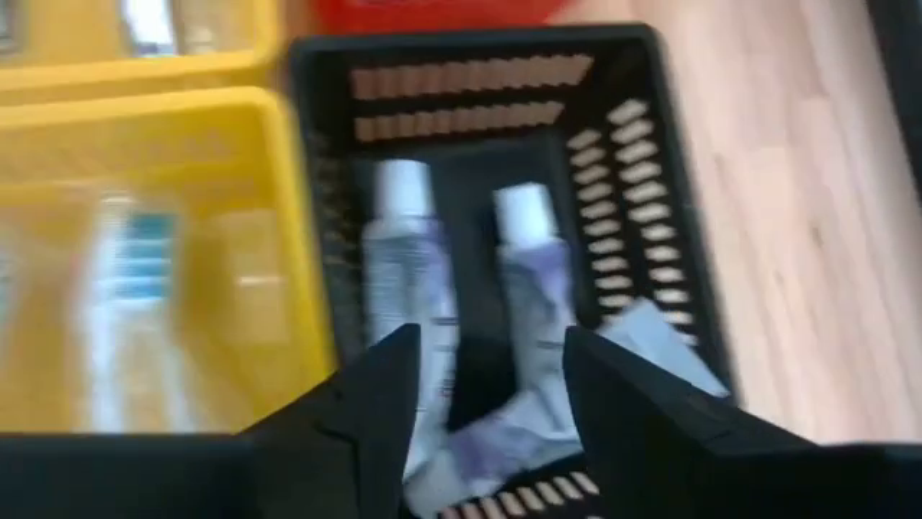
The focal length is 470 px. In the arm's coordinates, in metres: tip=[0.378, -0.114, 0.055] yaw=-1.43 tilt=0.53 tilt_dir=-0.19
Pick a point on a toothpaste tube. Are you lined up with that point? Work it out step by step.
Toothpaste tube: pixel (408, 267)
Where the gripper would land: (454, 337)
Error right in the picture ≈ -0.019 m
Error up in the picture ≈ 0.022 m
Picture right, in the arm's axes = (cos(yaw), sin(yaw)) = (cos(-1.43), sin(-1.43)) = (0.140, -0.990)
Picture up, in the arm's axes = (-sin(yaw), cos(yaw)) = (0.990, 0.140)
Move = error right * picture right + error up * picture up = -0.019 * (0.140, -0.990) + 0.022 * (0.990, 0.140) = (0.019, 0.022) m
Goal = tip + move = (0.378, -0.114) + (0.019, 0.022) = (0.397, -0.092) m
Distance to move = sqrt(0.019^2 + 0.022^2) = 0.029 m
Lined up (within 0.02 m)? 0.029 >= 0.02, so no
